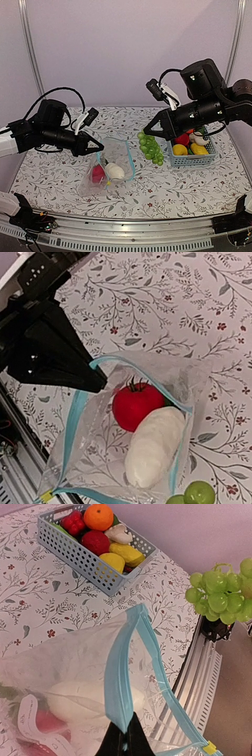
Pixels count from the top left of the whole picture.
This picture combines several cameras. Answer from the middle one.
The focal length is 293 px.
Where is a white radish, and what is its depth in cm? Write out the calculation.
Location: (155, 445)
Edges: (132, 437), (174, 455)
Span in the image = √((174 - 132)² + (455 - 437)²) = 46 px
Real span ≈ 5.5 cm
Depth = focal length × real span / span in the image = 293 × 5.5 / 46 = 35.0 cm
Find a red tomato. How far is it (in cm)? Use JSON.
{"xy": [136, 405], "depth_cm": 40.3}
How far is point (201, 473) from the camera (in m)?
0.399
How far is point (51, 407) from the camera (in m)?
0.553
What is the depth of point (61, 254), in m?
0.166
